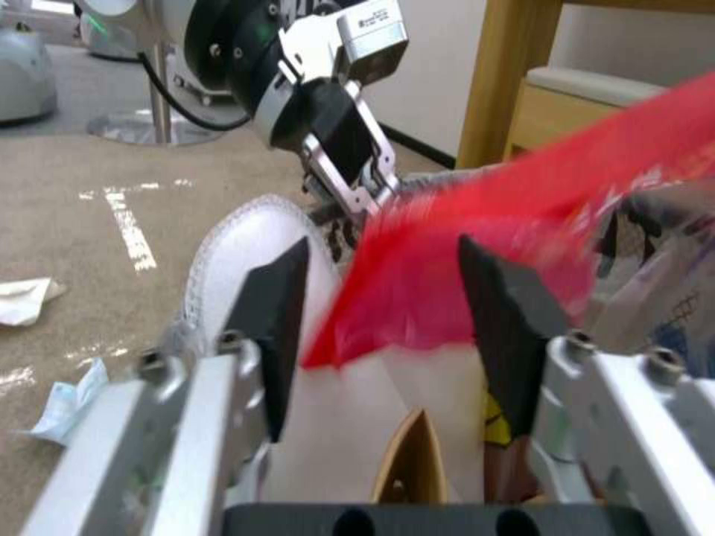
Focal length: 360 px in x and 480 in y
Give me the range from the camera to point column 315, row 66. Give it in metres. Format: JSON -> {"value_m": 0.225}
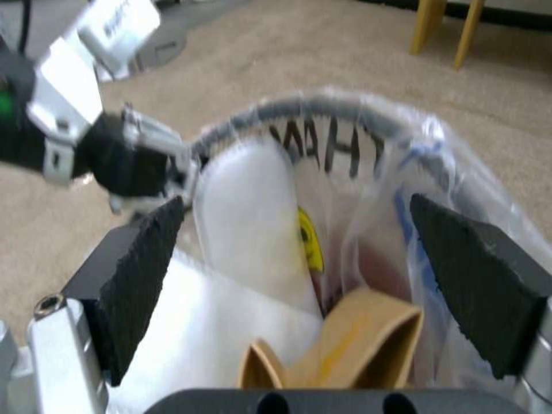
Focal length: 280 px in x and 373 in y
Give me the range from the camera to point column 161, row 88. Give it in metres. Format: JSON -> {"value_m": 1.242}
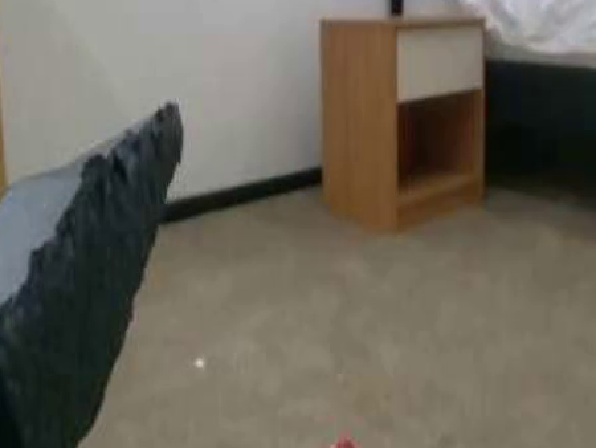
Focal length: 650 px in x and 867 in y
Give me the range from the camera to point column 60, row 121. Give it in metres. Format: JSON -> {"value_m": 1.811}
